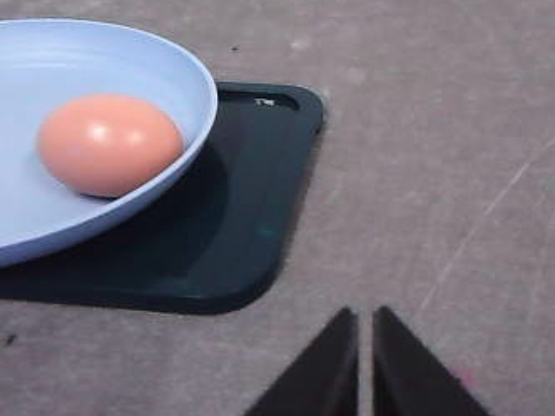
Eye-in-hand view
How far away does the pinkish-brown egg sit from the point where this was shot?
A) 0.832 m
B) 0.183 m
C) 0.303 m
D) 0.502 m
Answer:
C
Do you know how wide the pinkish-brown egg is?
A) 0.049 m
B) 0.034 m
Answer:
A
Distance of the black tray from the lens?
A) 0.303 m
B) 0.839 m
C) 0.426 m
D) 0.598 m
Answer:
A
